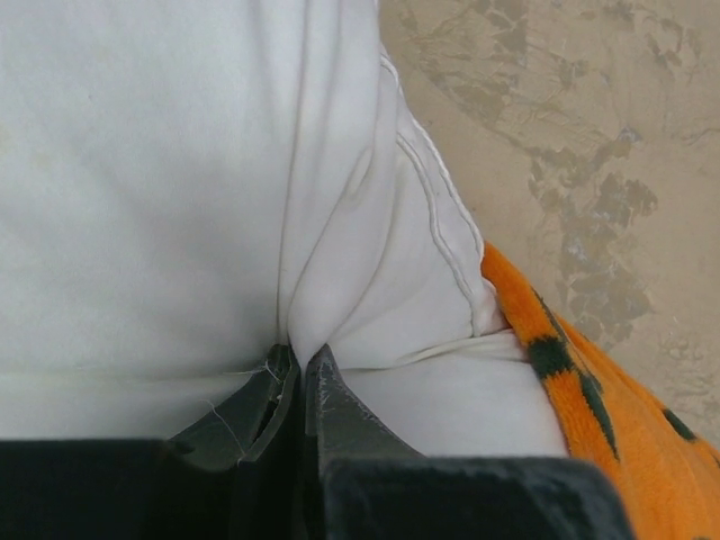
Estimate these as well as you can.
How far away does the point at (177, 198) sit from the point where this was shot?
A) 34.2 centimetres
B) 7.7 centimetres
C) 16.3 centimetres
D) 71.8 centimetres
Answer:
C
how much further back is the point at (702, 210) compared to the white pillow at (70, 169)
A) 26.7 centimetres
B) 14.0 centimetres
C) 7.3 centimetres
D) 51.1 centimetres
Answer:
A
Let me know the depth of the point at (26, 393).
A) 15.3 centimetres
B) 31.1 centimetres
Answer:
A
